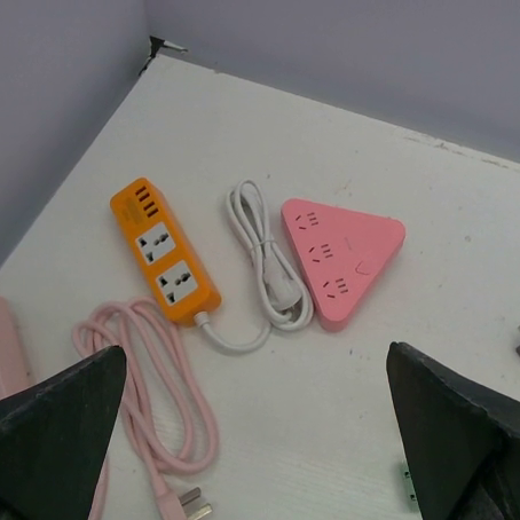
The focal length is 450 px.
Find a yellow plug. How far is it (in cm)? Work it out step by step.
Pixel: (179, 281)
Edges: (140, 266), (187, 239)
Apparent size = √((187 - 140)² + (266 - 239)²) = 54 px
Real size ≈ 5.2 cm
Depth = focal length × real size / apparent size = 450 × 5.2 / 54 = 43.3 cm
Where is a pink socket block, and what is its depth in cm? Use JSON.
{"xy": [345, 249], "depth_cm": 45.5}
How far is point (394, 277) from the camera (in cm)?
49.1
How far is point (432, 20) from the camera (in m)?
0.524
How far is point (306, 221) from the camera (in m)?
0.473
